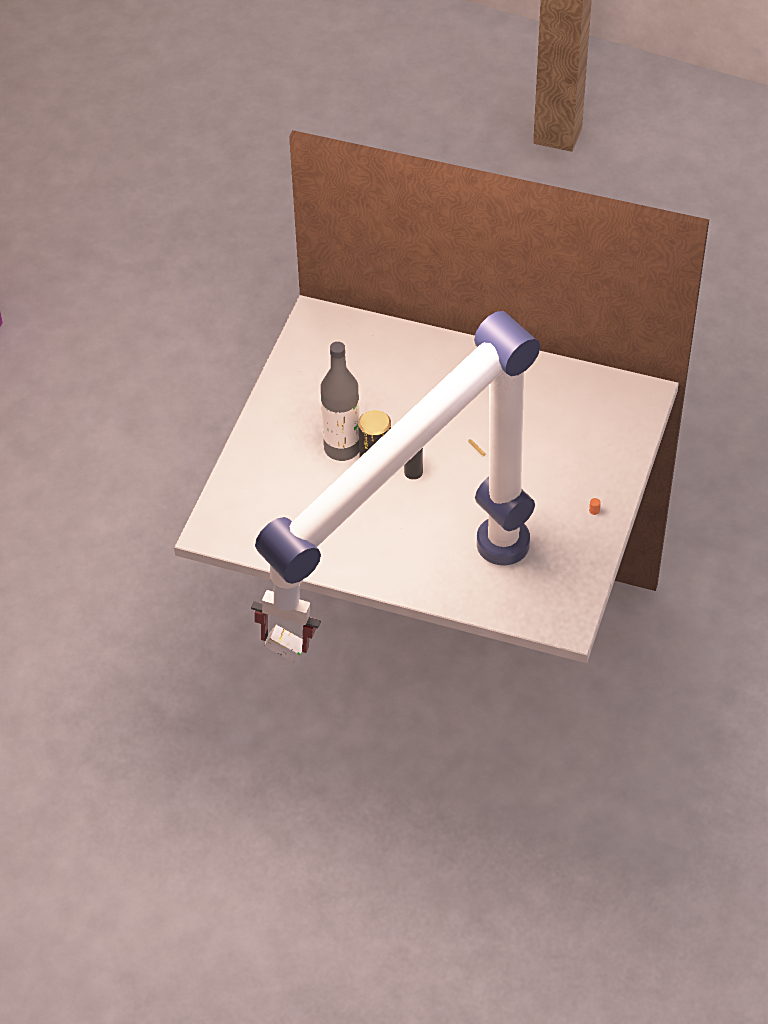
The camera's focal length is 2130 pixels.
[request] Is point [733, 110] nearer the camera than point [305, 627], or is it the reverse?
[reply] point [305, 627]
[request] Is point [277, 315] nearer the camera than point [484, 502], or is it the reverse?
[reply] point [484, 502]
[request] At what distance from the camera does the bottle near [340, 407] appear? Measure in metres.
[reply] 4.24
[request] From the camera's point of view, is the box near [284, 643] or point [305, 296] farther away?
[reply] point [305, 296]
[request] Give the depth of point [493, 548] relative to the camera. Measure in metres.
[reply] 4.18
